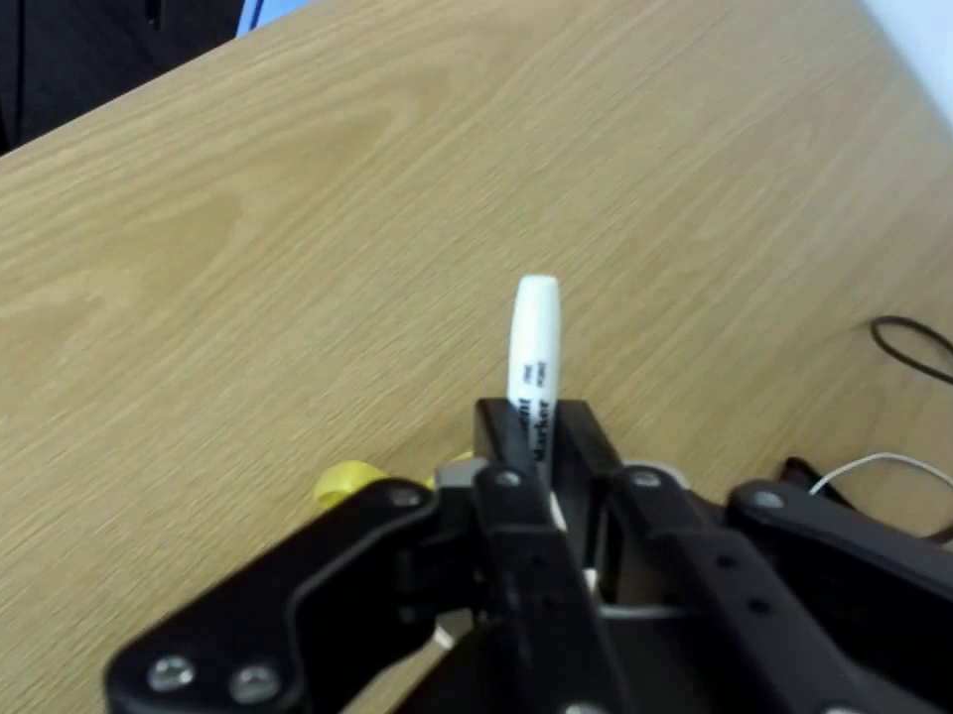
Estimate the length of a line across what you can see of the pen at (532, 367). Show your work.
Real size ≈ 1.1 cm
Opposite edges: (509, 366), (559, 369)
Apparent size = sqrt((559 - 509)^2 + (369 - 366)^2) = 50 px
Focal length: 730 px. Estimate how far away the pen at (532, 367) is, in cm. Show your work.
Distance from the camera = focal length * real size / apparent size = 730 * 1.1 / 50 = 16.1 cm
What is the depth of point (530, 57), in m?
0.55
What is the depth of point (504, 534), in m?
0.10
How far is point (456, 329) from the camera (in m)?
0.47
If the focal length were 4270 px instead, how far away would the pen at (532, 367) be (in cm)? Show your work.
Distance from the camera = focal length * real size / apparent size = 4270 * 1.1 / 50 = 93.9 cm
